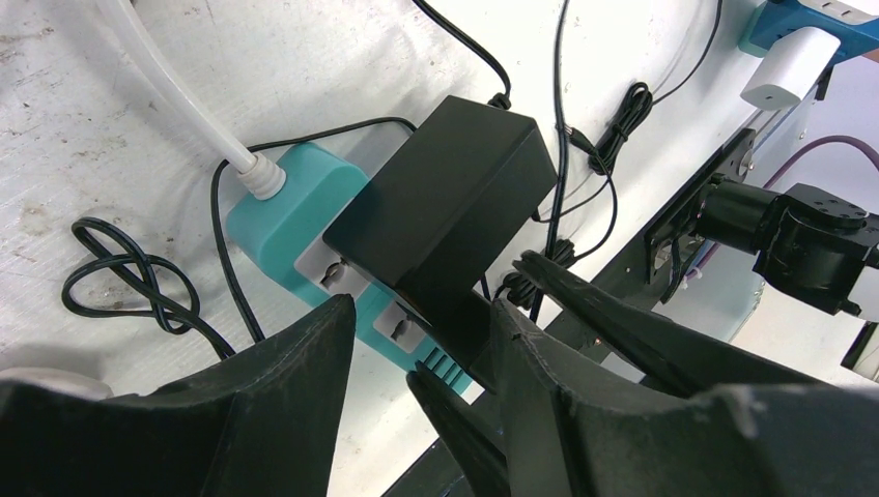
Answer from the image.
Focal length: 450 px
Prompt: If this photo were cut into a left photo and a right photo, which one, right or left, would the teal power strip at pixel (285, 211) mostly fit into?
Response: left

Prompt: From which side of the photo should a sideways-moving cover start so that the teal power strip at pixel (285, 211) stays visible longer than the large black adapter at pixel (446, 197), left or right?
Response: right

